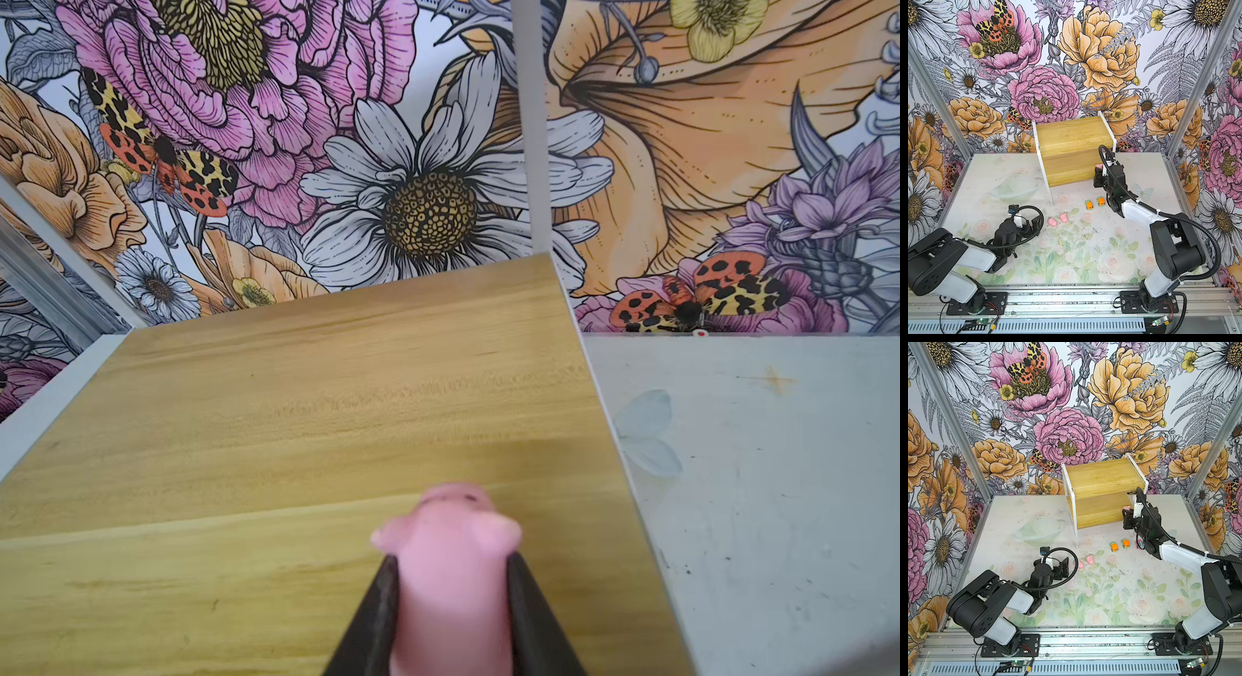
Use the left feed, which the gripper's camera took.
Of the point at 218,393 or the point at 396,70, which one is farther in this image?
the point at 396,70

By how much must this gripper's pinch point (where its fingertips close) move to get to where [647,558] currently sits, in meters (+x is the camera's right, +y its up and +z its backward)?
(0.058, -0.005, -0.016)

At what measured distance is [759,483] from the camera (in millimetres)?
267

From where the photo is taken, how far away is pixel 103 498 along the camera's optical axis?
16.7 cm

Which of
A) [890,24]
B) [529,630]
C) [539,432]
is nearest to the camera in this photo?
[529,630]

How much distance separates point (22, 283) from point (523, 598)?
0.832m

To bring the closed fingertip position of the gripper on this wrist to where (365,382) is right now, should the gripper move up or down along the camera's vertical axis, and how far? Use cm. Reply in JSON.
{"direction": "up", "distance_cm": 3.4}

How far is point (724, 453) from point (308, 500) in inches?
11.92

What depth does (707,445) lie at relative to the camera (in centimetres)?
29.4

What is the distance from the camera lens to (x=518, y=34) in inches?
6.61

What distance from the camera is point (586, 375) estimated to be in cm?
15.9

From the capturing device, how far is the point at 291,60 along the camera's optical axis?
327 millimetres

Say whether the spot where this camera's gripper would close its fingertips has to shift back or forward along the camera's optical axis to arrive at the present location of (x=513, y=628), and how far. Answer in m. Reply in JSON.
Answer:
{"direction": "back", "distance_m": 0.018}

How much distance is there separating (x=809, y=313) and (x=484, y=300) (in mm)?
357

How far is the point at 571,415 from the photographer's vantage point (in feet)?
0.482

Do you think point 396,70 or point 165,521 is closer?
point 165,521

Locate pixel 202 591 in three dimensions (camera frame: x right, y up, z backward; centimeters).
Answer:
(-8.6, -8.2, -12.8)

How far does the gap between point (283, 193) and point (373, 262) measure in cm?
11.2

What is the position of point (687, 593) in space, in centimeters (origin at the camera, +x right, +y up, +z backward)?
(15.1, -15.0, -23.1)

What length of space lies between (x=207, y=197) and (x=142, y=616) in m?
0.426

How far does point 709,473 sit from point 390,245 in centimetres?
35.3

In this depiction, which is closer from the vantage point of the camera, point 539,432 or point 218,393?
point 539,432

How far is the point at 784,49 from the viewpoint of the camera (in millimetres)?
252

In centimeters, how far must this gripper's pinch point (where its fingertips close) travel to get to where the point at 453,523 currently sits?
1.8

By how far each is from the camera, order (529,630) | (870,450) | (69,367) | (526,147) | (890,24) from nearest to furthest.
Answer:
(529,630) → (526,147) → (890,24) → (870,450) → (69,367)

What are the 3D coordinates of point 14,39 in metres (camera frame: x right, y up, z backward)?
(-0.410, 0.263, -0.374)

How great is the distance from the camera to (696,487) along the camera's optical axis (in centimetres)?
27.4
